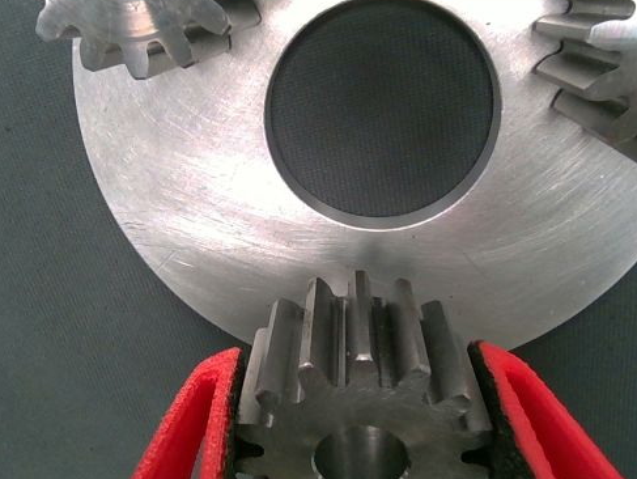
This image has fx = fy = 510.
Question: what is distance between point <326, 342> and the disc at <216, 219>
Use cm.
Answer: Best guess: 5.4 centimetres.

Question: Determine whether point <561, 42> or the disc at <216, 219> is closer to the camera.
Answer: Point <561, 42> is the nearer one.

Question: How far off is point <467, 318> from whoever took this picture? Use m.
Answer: The camera is 0.128 metres from point <467, 318>.

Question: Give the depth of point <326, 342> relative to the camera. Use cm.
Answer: It's 8.0 centimetres away.

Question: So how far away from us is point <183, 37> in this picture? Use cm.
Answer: That's 7.7 centimetres.

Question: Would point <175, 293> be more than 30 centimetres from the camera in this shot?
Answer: No.

